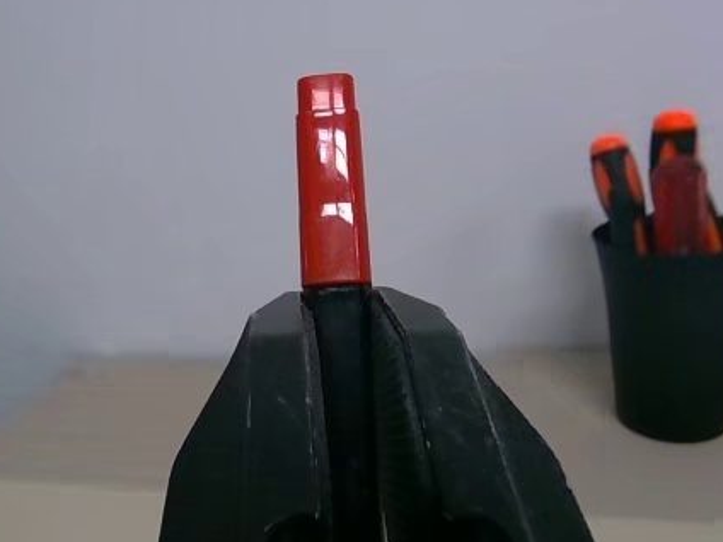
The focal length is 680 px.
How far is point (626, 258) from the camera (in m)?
0.375
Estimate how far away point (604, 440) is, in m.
0.397
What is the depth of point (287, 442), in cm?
6.4
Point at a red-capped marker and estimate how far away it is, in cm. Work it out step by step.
Position in the image: (331, 181)
Edges: (298, 182), (363, 179)
Apparent size = √((363 − 298)² + (182 − 179)²) = 65 px
Physical size ≈ 1.0 cm
Depth = focal length × physical size / apparent size = 680 × 1.0 / 65 = 10.5 cm
